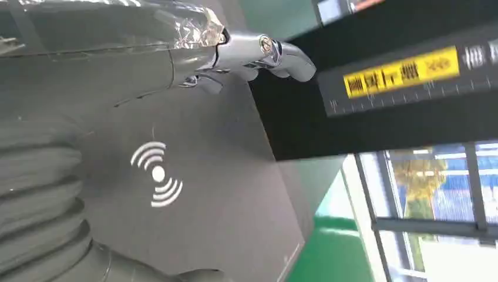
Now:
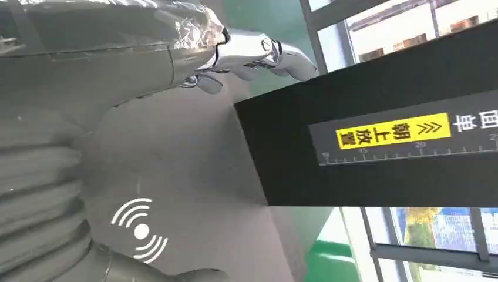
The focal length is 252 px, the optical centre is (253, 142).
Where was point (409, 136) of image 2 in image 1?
[416, 75]
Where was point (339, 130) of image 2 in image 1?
[346, 76]
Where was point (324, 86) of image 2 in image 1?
[331, 32]
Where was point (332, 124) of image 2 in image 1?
[340, 70]
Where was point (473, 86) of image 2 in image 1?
[484, 14]
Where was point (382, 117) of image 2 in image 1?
[389, 58]
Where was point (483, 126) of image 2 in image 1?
[492, 56]
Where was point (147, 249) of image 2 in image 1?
[165, 191]
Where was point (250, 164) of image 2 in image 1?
[258, 121]
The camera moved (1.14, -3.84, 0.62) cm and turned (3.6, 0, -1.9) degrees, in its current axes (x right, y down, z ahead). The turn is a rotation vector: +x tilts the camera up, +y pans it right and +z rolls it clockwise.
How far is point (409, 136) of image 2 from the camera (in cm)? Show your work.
Same point in image 1: (416, 75)
Lens distortion: small
Corrected for the turn = (416, 75) rotated by (-3.6, 0, 1.9) degrees = (416, 97)
Shift in y = 97 - 136 = -39 px
Pixels from centre = 97 - 142 = -45 px
Depth = (focal length * move down - pixels from centre * move ahead) / shift = (252 * (-3.84) - (-45) * 0.62) / (-39) = (-967.68 - (-27.9)) / (-39) = -939.78 / (-39) = 24.1 cm
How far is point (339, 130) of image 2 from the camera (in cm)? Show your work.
Same point in image 1: (346, 76)
Lens distortion: small
Corrected for the turn = (346, 76) rotated by (-3.6, 0, 1.9) degrees = (347, 96)
Shift in y = 96 - 130 = -34 px
Pixels from centre = 96 - 142 = -46 px
Depth = (focal length * move down - pixels from centre * move ahead) / shift = (252 * (-3.84) - (-46) * 0.62) / (-34) = (-967.68 - (-28.52)) / (-34) = -939.16 / (-34) = 27.6 cm
